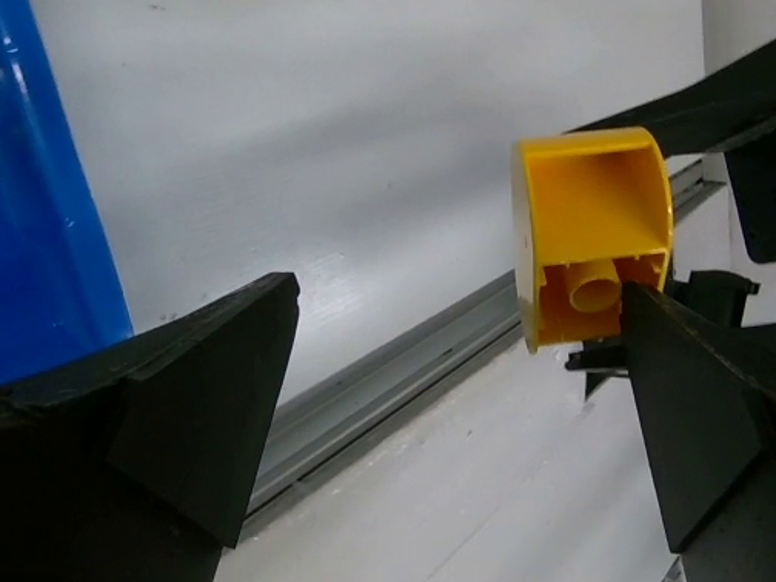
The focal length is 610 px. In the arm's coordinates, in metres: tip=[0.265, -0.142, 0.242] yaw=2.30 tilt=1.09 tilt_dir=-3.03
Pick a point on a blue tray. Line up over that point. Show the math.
Blue tray: at (57, 310)
Spot straight below the gripper: (129, 231)
Error right in the image ≈ -0.035 m
Error up in the image ≈ -0.033 m
Image right, in the arm's axes = (cos(yaw), sin(yaw)) = (cos(2.30), sin(2.30)) = (-0.666, 0.746)
Image up, in the arm's axes = (-sin(yaw), cos(yaw)) = (-0.746, -0.666)
Move = error right · image right + error up · image up = -0.035 · (-0.666, 0.746) + (-0.033) · (-0.746, -0.666) = (0.048, -0.004) m
New position = tip + move = (0.265, -0.142) + (0.048, -0.004) = (0.313, -0.146) m
Length of the move = √(0.048² + (-0.004)²) = 0.048 m
Lined up already (within 0.02 m)? 0.048 ≥ 0.02, so no
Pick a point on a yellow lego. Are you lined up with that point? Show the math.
Yellow lego: at (592, 194)
Spot straight below the gripper: (129, 231)
Error right in the image ≈ 0.015 m
Error up in the image ≈ 0.024 m
Image right, in the arm's axes = (cos(yaw), sin(yaw)) = (cos(2.30), sin(2.30)) = (-0.666, 0.746)
Image up, in the arm's axes = (-sin(yaw), cos(yaw)) = (-0.746, -0.666)
Move = error right · image right + error up · image up = 0.015 · (-0.666, 0.746) + 0.024 · (-0.746, -0.666) = (-0.028, -0.005) m
New position = tip + move = (0.265, -0.142) + (-0.028, -0.005) = (0.237, -0.147) m
Length of the move = √((-0.028)² + (-0.005)²) = 0.028 m
Lined up (within 0.02 m)? 0.028 ≥ 0.02, so no
